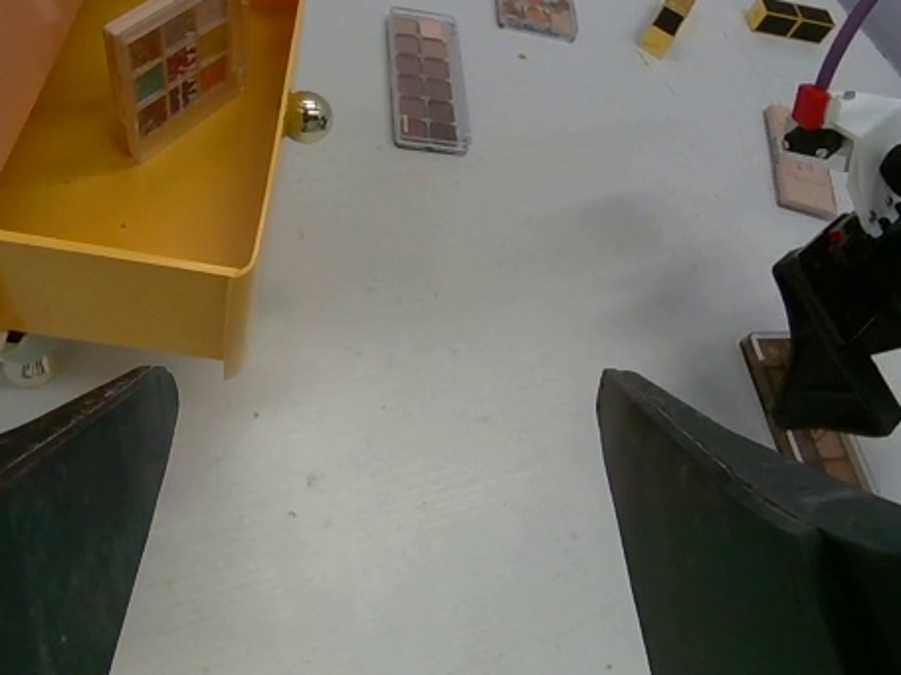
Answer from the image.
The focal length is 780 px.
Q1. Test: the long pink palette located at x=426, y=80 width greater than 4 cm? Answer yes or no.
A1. yes

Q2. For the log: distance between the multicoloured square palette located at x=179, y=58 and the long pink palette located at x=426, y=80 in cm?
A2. 25.9 cm

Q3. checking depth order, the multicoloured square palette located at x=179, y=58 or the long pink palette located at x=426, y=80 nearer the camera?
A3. the multicoloured square palette

